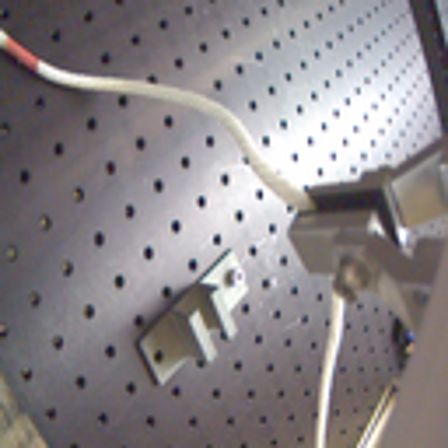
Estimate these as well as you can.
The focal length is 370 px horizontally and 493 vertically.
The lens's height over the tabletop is 8.9 in.
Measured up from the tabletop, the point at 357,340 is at 0.0 in.
